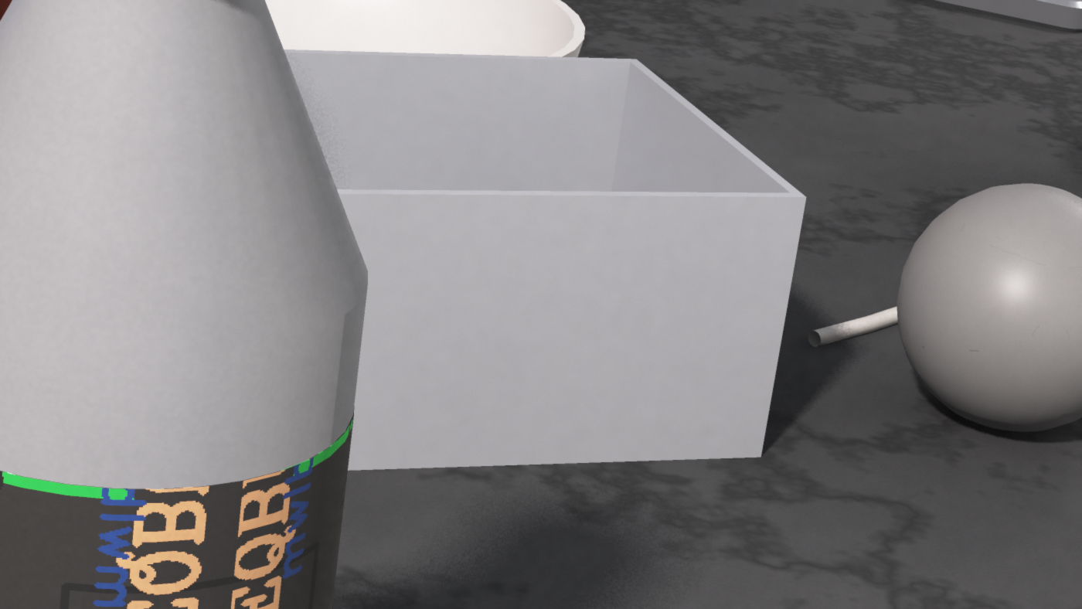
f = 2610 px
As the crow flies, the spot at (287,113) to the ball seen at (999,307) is 31 cm.
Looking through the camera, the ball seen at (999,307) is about 57 cm away.
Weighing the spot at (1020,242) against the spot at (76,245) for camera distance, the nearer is the spot at (76,245).
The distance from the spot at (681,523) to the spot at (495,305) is 6 cm.
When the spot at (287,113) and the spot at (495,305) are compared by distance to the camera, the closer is the spot at (287,113).
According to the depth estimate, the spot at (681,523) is 53 cm from the camera.
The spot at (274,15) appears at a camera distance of 78 cm.
